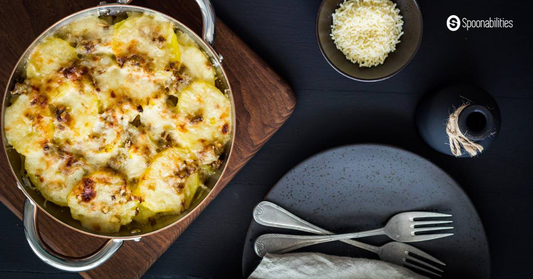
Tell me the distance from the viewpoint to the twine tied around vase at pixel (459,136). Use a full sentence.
The camera sees the twine tied around vase at pixel (459,136) at a depth of 49.6 centimeters.

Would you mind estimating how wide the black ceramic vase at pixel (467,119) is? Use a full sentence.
In reality, the black ceramic vase at pixel (467,119) is 7.9 centimeters wide.

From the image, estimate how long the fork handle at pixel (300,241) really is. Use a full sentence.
The maximum extent of the fork handle at pixel (300,241) is roughly 13.3 centimeters.

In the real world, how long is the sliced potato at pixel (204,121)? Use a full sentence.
Measured end to end, the sliced potato at pixel (204,121) is approximately 7.0 centimeters.

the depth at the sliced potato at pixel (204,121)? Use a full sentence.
The z-distance from the camera to the sliced potato at pixel (204,121) is 47.4 centimeters.

